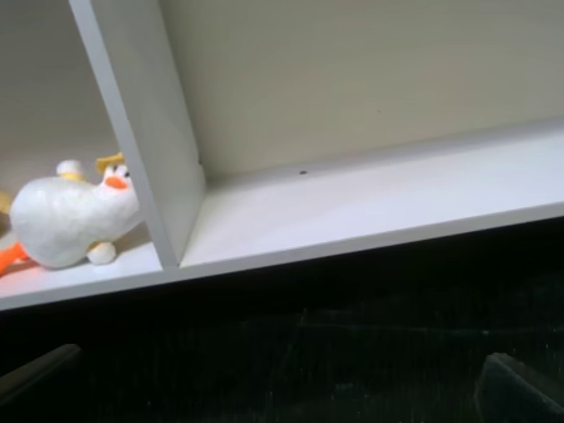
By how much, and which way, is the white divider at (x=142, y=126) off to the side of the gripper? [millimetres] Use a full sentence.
Lining my fingers up with the white divider at (x=142, y=126) takes a sideways move of 105 millimetres to the left.

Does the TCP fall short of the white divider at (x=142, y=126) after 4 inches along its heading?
Yes

